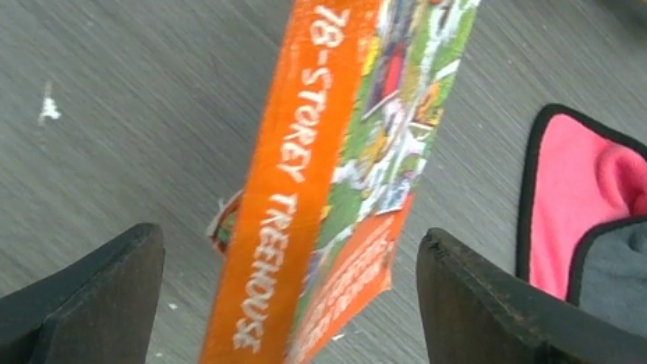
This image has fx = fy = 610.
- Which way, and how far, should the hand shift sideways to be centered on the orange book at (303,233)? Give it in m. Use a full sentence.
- Relative to the jaws, the side-to-side position of the orange book is 0.004 m to the right.
